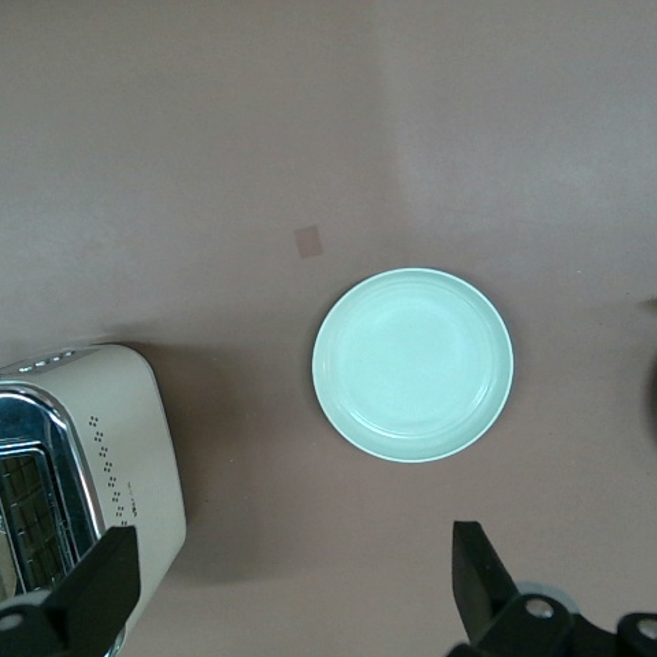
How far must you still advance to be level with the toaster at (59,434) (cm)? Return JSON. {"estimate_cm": 22.4}
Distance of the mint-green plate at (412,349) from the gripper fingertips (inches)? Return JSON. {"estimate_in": 15.4}
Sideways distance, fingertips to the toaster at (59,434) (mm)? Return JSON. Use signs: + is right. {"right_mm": -193}
